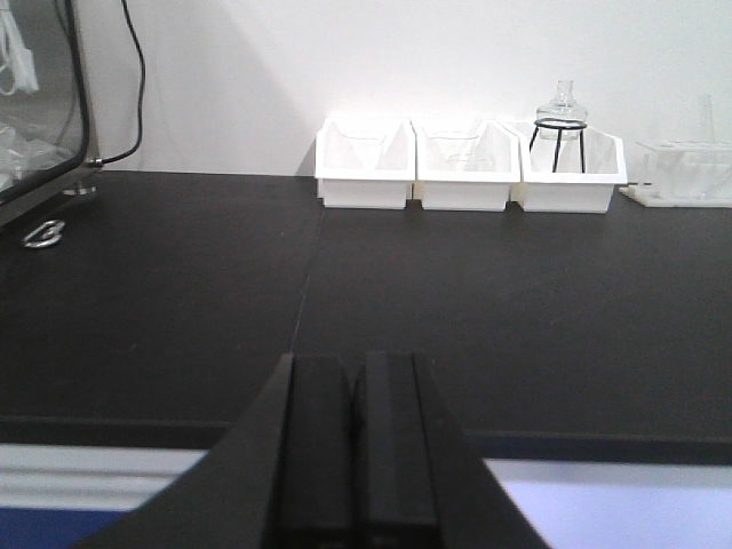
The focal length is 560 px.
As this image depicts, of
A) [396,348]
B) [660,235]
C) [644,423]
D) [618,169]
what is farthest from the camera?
[618,169]

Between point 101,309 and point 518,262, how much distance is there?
476mm

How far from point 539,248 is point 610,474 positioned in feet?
1.22

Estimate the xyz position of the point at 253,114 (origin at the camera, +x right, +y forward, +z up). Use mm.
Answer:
(-186, 1060, 251)

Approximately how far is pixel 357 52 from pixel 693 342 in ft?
2.37

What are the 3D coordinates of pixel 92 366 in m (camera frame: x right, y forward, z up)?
(-0.217, 0.476, -0.098)

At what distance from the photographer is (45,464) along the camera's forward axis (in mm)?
442

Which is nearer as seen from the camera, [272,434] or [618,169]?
[272,434]

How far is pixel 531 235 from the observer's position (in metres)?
0.80

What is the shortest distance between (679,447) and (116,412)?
40.8 cm

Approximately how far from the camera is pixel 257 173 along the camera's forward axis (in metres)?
1.10

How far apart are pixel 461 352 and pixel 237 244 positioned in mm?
357

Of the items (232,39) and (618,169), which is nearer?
(618,169)

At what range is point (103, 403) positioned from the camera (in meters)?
0.43

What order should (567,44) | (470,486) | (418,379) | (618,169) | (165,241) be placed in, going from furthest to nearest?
(567,44) → (618,169) → (165,241) → (418,379) → (470,486)

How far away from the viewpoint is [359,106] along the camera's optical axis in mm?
1054

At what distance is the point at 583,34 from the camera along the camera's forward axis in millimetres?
997

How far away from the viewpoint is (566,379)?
1.544ft

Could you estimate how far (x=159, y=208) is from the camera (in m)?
0.87

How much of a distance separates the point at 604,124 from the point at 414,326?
2.354ft

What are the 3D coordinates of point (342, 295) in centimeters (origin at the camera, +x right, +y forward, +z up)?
(-1.1, 60.7, -5.0)

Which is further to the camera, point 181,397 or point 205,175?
point 205,175

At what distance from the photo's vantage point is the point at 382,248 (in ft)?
2.42
